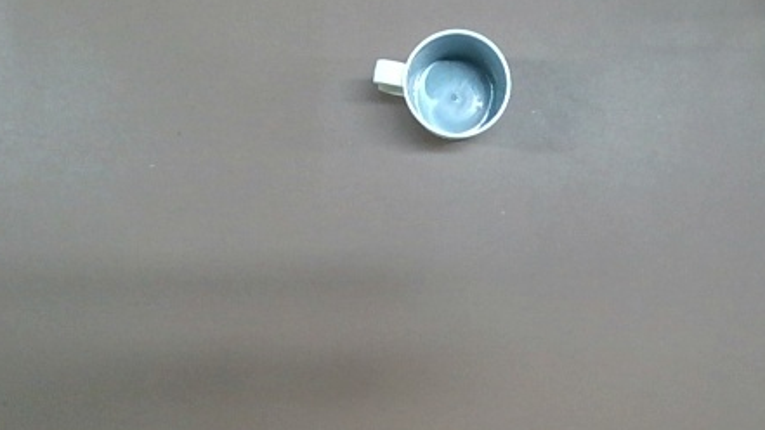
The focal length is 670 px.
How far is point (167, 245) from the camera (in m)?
0.626
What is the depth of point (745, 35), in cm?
60.4
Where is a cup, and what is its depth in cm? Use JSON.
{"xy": [455, 78], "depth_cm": 59.6}
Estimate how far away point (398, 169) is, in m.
0.619
